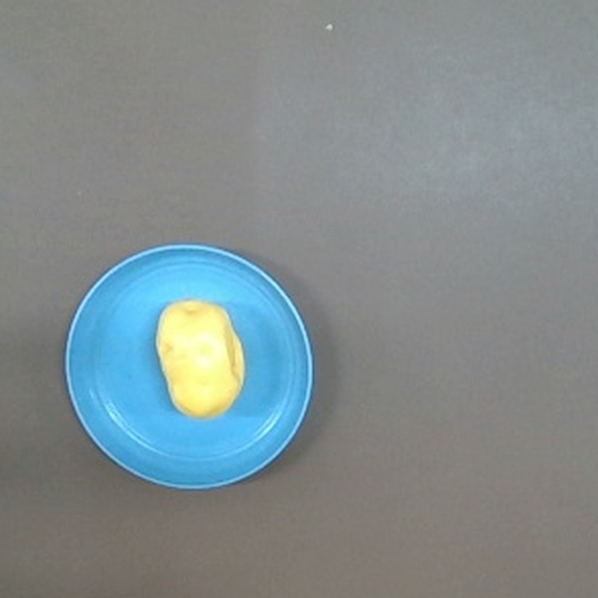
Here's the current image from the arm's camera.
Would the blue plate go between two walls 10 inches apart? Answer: yes
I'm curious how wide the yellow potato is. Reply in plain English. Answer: For the yellow potato, the width is 2.4 inches.
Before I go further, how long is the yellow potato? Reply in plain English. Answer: The real-world length of the yellow potato comes to approximately 3.6 inches.
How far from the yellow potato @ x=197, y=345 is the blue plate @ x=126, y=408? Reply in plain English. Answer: The Euclidean distance from the blue plate @ x=126, y=408 to the yellow potato @ x=197, y=345 measures 4.0 inches.
